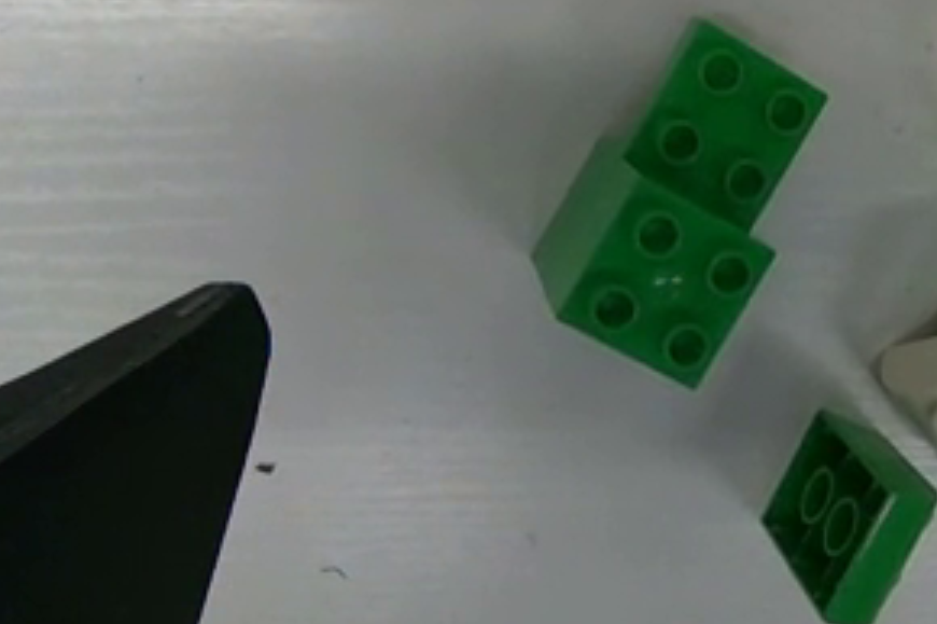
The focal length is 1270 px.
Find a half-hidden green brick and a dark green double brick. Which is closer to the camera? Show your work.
Half-hidden green brick: at (657, 279), depth: about 23.6 cm
Dark green double brick: at (851, 509), depth: about 27.6 cm
Comparison: 23.6 < 27.6
Closer: half-hidden green brick
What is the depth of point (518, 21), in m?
0.27
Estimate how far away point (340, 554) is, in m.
0.29
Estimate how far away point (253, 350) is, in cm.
15.2
